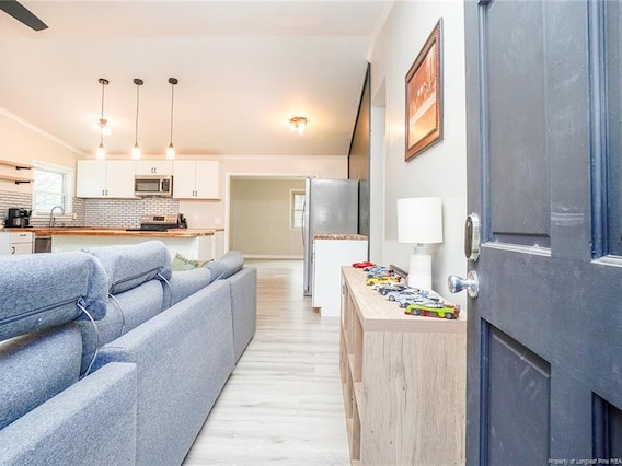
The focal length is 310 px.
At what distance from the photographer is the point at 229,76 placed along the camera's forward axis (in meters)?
4.19

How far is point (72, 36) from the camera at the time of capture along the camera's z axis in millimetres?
3359

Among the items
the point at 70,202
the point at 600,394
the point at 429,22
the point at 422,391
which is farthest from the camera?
the point at 70,202

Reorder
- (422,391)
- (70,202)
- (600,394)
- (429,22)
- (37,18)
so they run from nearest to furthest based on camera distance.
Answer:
(600,394) → (422,391) → (429,22) → (37,18) → (70,202)

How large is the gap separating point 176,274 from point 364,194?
9.17 ft

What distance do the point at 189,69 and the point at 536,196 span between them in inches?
177

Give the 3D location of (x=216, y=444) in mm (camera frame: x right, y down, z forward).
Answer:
(-444, 996, 1486)

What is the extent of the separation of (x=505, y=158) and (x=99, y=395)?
102cm

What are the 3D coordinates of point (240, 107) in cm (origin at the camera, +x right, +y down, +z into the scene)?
(-111, -198, 498)

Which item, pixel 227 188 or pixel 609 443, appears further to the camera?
pixel 227 188

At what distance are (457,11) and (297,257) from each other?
855 centimetres

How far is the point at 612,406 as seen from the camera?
40 centimetres

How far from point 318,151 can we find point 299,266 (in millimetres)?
3057

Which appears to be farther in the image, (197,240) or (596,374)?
(197,240)

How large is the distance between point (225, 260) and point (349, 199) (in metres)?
2.53

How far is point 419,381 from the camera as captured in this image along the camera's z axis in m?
1.01

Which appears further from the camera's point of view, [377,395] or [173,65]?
[173,65]

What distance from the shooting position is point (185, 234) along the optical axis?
12.5ft

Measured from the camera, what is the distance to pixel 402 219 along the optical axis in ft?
4.73

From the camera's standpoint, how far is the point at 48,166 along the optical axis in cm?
555

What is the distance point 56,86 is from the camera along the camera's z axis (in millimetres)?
4463

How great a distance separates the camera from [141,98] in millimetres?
4768

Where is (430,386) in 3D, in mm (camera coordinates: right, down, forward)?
(386, 495, 1006)
